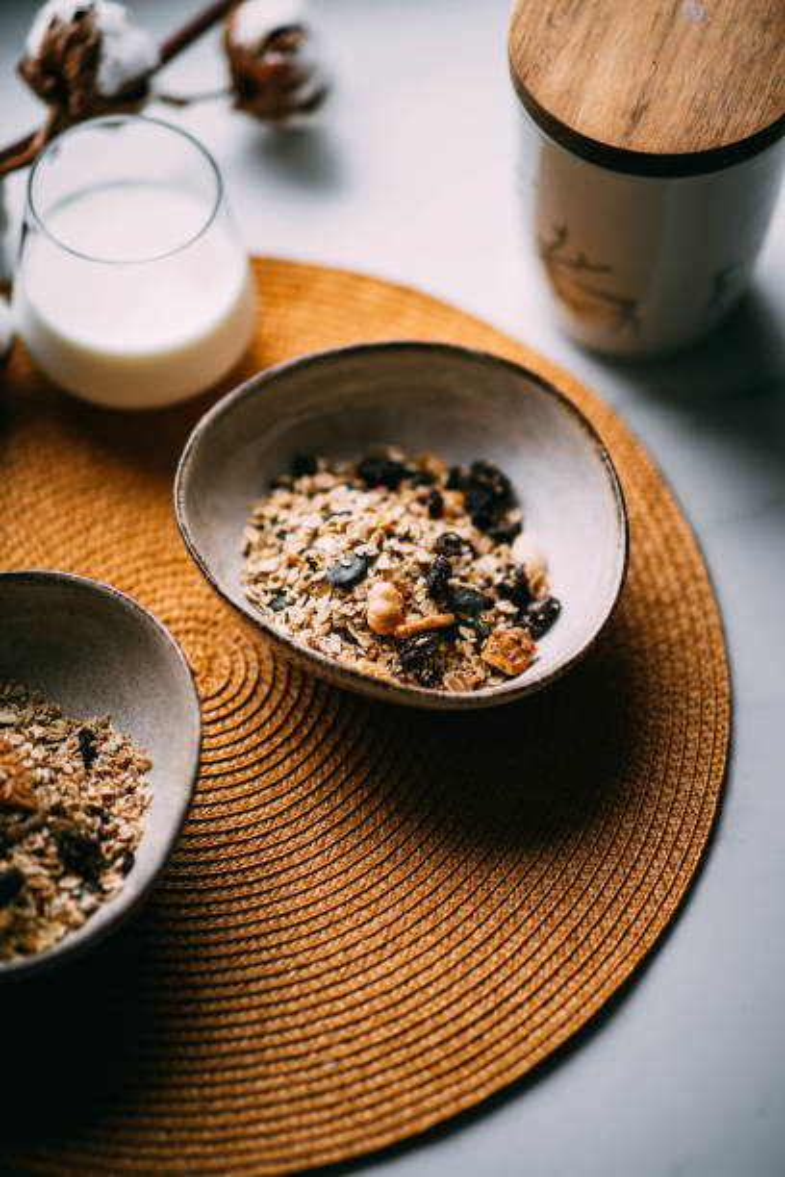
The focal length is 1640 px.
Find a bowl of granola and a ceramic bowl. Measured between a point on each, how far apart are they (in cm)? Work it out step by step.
Bowl of granola: at (410, 522), depth ≈ 54.1 cm
Ceramic bowl: at (418, 424), depth ≈ 58.2 cm
Offset in the image plane ≈ 3.7 cm
Depth offset = 58.2 - 54.1 = 4.1 cm
Total distance = √(offset in the image plane² + depth offset²) = √(3.7² + 4.1²) = 5.5 cm
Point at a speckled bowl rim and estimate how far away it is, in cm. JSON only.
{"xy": [333, 666], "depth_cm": 50.0}
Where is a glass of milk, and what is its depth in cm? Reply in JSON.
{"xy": [129, 266], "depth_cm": 54.3}
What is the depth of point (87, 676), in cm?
53.1
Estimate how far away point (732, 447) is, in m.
0.601
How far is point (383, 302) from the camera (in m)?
0.618
